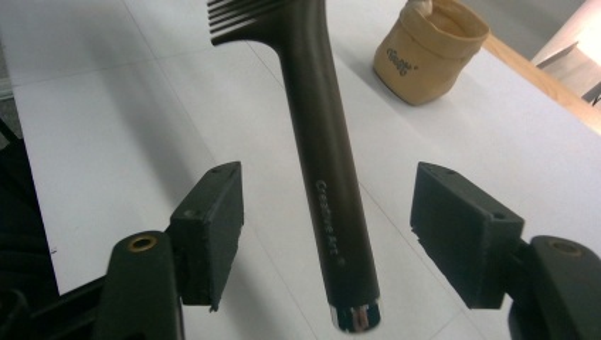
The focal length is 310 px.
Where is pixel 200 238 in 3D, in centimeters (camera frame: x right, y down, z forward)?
(-2.2, 1.5, 6.8)

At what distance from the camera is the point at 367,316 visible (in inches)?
3.92

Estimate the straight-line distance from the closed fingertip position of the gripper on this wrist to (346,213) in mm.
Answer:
16

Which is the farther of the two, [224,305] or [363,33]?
[363,33]

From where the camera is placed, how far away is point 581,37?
5.892 feet

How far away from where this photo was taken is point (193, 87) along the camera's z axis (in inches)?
10.70

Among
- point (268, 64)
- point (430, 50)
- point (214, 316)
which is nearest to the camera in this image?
point (214, 316)

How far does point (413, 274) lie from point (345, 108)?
15.7 centimetres

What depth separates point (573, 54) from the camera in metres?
1.860

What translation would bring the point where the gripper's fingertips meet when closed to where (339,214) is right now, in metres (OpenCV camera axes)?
(0.004, 0.008, -0.013)

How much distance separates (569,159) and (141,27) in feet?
1.476

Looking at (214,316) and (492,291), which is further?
(214,316)

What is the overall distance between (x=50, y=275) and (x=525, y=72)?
56.8 cm

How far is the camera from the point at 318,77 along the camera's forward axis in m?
0.100

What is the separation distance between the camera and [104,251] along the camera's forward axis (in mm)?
182

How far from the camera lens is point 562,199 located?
27.6cm

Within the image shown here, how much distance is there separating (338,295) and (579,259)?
0.206ft

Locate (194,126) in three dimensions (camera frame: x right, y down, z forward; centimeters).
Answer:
(-8.4, -3.4, 24.7)

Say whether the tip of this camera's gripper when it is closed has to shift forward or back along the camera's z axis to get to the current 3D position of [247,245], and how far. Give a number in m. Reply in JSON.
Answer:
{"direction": "forward", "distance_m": 0.088}

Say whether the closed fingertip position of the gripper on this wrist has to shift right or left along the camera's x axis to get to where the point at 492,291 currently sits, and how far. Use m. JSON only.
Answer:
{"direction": "right", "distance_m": 0.037}

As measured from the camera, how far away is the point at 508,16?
1.440 metres

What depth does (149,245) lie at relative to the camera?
64 millimetres

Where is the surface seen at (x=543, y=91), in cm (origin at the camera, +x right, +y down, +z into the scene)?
(33.1, -10.6, 41.5)

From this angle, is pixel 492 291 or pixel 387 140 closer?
pixel 492 291

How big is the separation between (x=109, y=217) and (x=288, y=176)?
122 mm

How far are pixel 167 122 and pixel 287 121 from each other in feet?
0.318

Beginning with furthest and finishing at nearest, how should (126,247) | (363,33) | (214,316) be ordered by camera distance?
(363,33) > (214,316) > (126,247)
